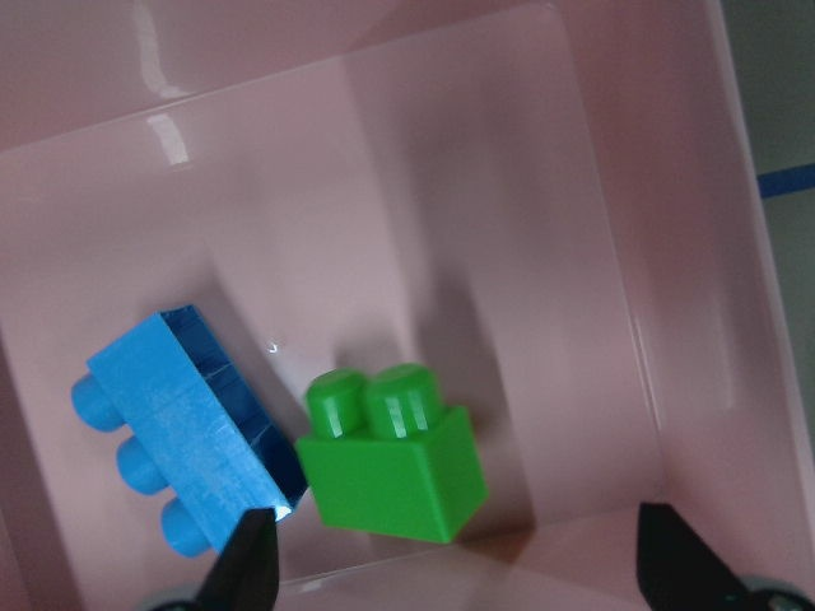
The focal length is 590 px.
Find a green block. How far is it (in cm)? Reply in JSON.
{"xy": [389, 458], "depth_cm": 22.0}
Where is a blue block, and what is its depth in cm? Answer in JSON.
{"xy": [205, 439], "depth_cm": 23.7}
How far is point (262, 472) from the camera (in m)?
0.237
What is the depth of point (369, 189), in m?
0.257
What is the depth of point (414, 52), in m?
0.251
